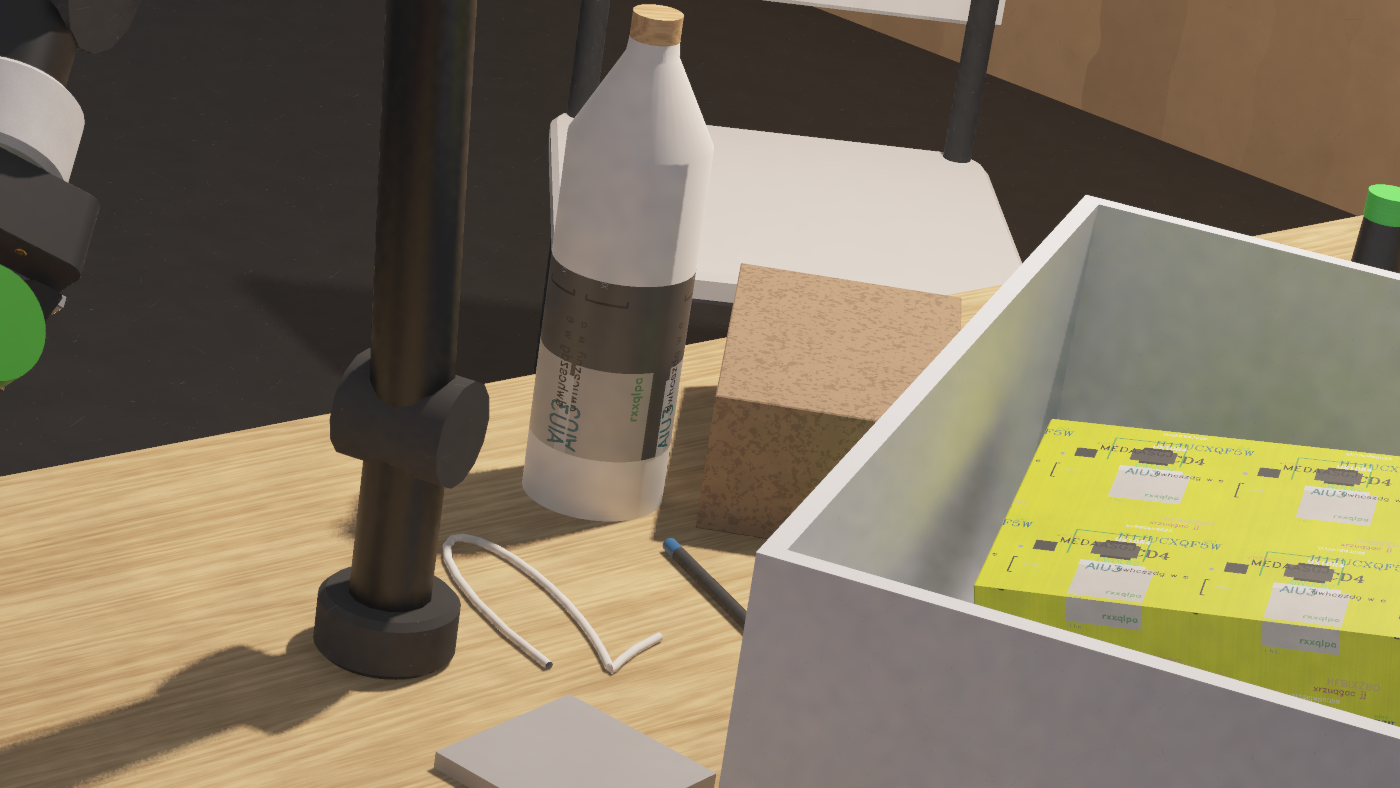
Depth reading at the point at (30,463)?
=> 11.5 ft.
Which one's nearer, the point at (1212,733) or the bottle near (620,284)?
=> The point at (1212,733).
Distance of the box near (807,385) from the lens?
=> 6.8 ft.
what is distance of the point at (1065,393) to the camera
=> 6.9 ft.
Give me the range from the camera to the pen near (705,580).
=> 6.5 ft.
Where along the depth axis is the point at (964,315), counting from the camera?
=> 8.1 ft.
